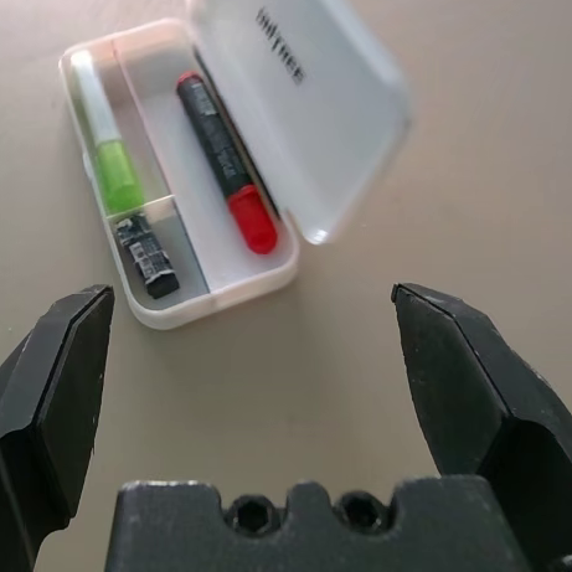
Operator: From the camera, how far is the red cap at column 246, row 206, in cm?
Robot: 25 cm.
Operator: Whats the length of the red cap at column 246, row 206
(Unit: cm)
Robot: 3 cm.
